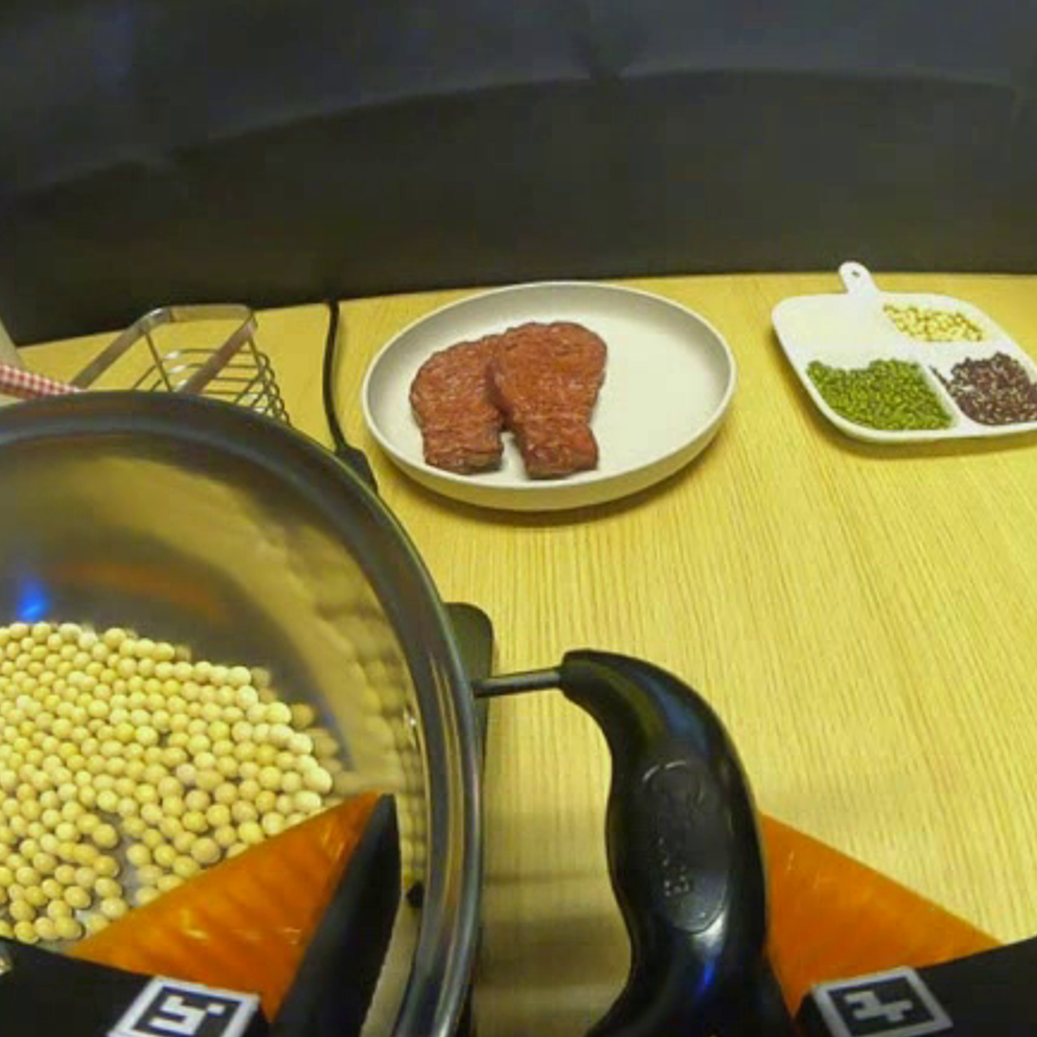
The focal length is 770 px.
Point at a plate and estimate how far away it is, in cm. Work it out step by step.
Position in the image: (667, 388)
Opposite edges: (364, 396), (729, 396)
Size in the image = 729 - 364 = 365 px
Actual size ≈ 19.9 cm
Distance = focal length * actual size / size in the image = 770 * 19.9 / 365 = 42.0 cm
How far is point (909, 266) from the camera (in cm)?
50.8
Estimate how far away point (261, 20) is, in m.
0.375
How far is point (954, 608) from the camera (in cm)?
29.1
